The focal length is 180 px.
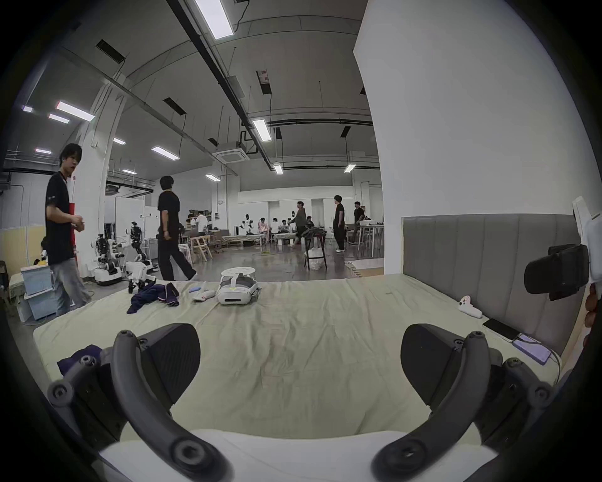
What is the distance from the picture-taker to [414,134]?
34.04 inches

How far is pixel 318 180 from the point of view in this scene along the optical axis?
802.7 cm

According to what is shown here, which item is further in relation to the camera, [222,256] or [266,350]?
[222,256]

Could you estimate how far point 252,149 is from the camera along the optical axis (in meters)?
5.949

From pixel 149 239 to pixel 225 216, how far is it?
425.0 cm

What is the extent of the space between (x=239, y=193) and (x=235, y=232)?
1851 mm

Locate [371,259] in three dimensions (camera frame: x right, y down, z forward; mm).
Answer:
(1543, 396, 3750)

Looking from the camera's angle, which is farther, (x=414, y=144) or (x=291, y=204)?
(x=291, y=204)

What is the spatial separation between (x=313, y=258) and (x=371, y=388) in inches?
116.23

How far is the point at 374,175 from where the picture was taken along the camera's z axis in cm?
788.0

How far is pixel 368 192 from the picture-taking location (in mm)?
7843

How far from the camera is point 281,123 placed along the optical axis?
430.8 centimetres

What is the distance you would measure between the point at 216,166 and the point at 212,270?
6.809 meters

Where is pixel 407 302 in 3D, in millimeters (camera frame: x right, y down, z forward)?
(458, 264, 658)

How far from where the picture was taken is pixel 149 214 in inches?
151.83

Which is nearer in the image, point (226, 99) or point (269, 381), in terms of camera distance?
point (269, 381)

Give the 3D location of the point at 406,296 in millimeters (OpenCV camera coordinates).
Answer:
(497, 258, 723)

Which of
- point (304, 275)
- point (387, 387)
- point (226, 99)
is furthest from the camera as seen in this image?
point (226, 99)

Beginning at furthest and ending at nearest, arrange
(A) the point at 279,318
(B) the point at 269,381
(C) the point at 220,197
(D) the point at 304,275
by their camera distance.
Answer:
(C) the point at 220,197 > (D) the point at 304,275 > (A) the point at 279,318 > (B) the point at 269,381

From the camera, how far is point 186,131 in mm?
5338

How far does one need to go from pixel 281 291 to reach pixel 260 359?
53.6 centimetres

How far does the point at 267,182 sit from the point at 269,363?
8.352 metres

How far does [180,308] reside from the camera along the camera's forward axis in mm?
661
